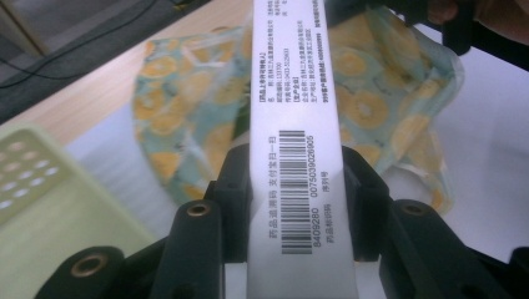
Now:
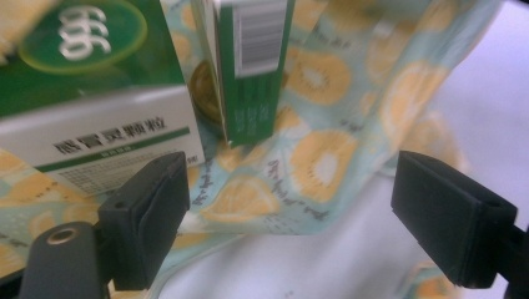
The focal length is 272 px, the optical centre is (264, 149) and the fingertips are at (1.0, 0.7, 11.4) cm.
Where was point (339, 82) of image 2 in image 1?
[380, 116]
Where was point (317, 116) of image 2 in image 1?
[361, 135]
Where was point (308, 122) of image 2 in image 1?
[355, 138]
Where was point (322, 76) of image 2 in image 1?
[370, 110]
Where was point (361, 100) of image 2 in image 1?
[389, 128]
